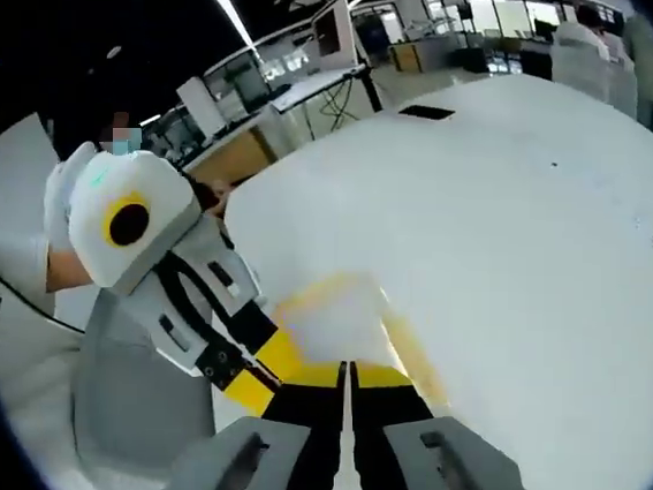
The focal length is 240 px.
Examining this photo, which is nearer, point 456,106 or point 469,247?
point 469,247

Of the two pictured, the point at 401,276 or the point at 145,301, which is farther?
the point at 401,276

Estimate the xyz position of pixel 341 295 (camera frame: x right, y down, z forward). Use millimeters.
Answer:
(16, 57, 267)

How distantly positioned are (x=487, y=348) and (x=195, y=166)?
7.340 ft

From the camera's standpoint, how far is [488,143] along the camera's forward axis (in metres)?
0.341

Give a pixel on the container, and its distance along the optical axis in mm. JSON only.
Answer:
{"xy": [340, 314], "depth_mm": 252}

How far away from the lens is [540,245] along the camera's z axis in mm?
190

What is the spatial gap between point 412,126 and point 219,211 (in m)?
0.715

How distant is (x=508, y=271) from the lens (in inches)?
7.65

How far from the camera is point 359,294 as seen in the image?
25.8 cm

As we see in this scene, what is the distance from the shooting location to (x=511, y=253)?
0.204 meters

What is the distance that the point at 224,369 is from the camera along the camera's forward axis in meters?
0.117

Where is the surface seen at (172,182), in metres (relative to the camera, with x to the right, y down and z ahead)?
(-0.078, -0.032, 0.102)

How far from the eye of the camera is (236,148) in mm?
1845

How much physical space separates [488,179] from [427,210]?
11.4 centimetres

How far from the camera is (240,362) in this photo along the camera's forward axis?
12.3cm

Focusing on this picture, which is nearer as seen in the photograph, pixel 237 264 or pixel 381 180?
pixel 237 264

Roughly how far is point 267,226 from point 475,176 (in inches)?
14.05
